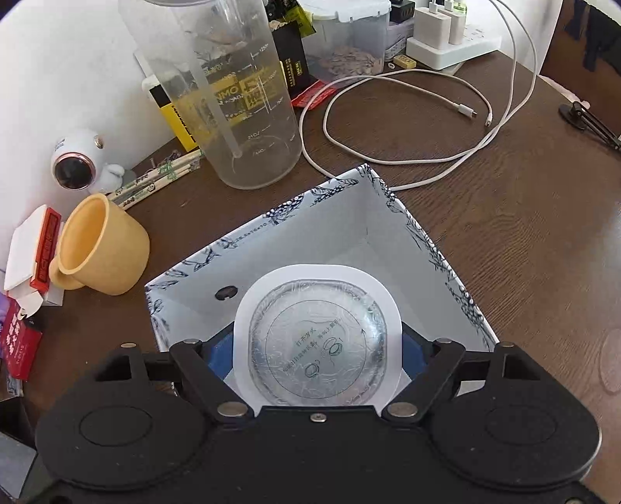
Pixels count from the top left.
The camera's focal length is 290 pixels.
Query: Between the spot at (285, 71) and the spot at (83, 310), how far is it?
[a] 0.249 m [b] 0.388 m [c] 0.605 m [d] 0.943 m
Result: b
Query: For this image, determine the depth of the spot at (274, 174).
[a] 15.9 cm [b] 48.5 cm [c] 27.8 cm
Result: c
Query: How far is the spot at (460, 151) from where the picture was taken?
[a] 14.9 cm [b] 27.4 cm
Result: b
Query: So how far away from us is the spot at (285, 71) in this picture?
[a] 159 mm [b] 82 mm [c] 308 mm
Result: c
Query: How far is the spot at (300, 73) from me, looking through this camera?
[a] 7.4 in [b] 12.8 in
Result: b
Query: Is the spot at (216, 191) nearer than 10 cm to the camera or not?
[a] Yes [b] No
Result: b
